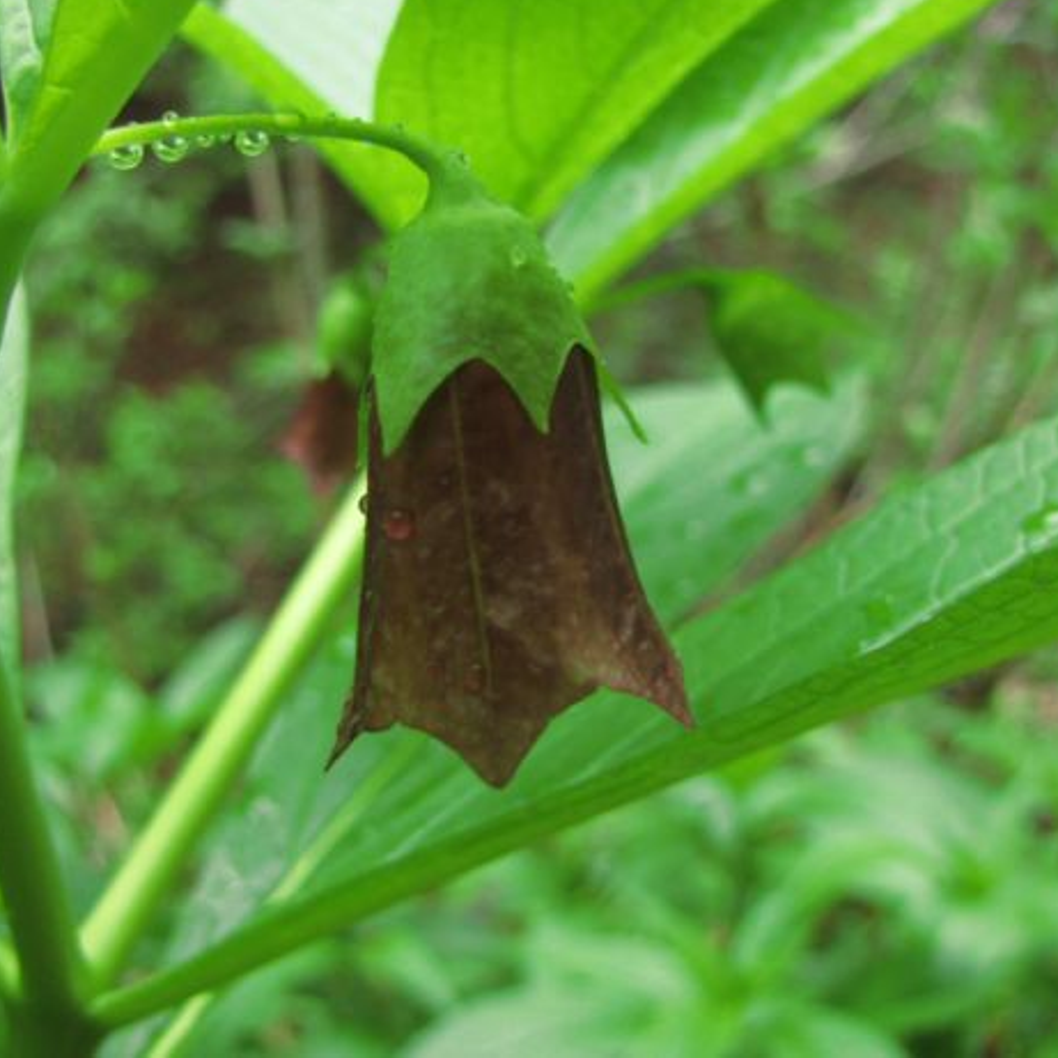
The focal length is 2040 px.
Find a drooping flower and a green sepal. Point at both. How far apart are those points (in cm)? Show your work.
Drooping flower: pixel (489, 503), depth ≈ 8.1 cm
Green sepal: pixel (469, 304), depth ≈ 7.7 cm
Offset in the image plane ≈ 0.8 cm
Depth offset = 8.1 - 7.7 = 0.4 cm
Distance = √(offset in the image plane² + depth offset²) = √(0.8² + 0.4²) = 0.9 cm
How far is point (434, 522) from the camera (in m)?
0.081
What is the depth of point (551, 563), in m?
0.082
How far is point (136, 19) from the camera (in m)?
0.074
